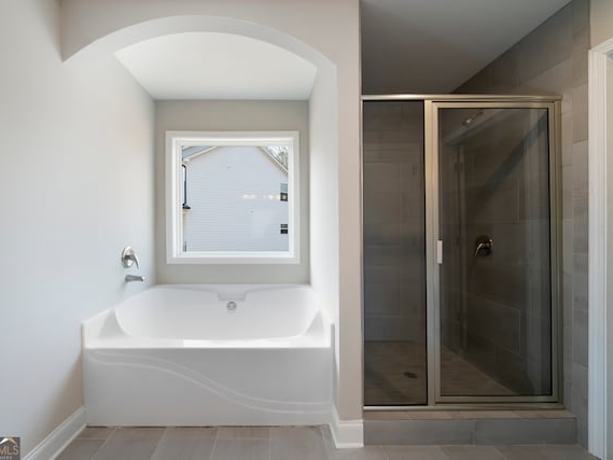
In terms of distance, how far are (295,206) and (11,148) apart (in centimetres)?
231

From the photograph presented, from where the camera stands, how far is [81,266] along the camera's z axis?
6.96ft

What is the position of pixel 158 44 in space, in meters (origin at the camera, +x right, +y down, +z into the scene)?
(-0.98, -1.23, 2.38)

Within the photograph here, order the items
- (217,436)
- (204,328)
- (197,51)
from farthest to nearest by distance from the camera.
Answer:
(204,328)
(197,51)
(217,436)

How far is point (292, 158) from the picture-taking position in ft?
11.6

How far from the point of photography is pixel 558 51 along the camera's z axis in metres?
2.12

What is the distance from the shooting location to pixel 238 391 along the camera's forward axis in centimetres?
210

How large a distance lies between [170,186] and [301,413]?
7.74ft

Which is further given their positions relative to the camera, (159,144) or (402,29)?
(159,144)

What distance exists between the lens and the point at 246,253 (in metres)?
3.63

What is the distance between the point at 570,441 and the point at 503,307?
0.75 meters

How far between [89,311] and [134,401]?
61 centimetres

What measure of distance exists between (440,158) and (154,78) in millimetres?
2299

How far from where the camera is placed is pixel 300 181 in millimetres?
3494

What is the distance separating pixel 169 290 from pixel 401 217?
220 centimetres

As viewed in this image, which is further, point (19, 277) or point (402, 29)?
point (402, 29)

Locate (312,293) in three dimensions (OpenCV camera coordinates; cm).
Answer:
(5, 54, 311)

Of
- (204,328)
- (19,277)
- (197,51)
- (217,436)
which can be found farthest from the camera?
(204,328)

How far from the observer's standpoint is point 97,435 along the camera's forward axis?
78.7 inches

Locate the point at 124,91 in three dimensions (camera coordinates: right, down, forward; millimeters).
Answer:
(-1376, -1049, 2706)

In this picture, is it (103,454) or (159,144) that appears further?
(159,144)

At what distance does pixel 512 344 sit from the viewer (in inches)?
88.8

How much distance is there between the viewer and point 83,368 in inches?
82.7
